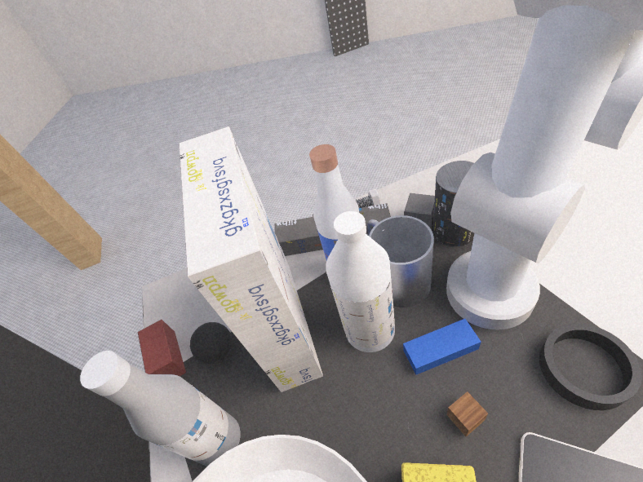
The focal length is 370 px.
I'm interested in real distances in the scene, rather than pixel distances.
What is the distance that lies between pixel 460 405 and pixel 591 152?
53.2 centimetres

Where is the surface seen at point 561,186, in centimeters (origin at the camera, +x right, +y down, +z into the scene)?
(22.0, -5.0, 33.9)

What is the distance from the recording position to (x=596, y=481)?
0.361 m

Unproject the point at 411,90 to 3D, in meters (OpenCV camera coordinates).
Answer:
(0.622, -1.039, 2.552)

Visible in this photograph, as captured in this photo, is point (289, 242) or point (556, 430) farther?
point (289, 242)

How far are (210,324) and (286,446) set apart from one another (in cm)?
19.0

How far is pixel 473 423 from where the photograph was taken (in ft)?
1.294

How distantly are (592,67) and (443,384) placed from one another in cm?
35.6

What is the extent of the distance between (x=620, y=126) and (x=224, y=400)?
0.522 meters

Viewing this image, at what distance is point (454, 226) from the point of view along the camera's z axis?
540 millimetres

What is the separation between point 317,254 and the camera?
0.625m

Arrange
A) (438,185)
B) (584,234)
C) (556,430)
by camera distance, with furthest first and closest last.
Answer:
(584,234) → (438,185) → (556,430)

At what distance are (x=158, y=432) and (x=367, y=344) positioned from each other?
25.4 centimetres

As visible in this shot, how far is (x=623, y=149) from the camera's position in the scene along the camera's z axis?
25.45 inches

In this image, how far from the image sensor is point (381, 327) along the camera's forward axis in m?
0.451

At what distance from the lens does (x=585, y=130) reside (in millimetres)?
308

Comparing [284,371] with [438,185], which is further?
[438,185]

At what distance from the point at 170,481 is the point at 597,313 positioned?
1.870 feet

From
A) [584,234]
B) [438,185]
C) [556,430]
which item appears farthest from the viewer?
[584,234]

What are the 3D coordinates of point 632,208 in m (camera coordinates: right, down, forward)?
(0.476, -0.050, 0.566)

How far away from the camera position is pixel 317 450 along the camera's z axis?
39.8 centimetres

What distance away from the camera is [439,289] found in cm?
53.7

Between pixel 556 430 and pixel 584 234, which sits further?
pixel 584 234
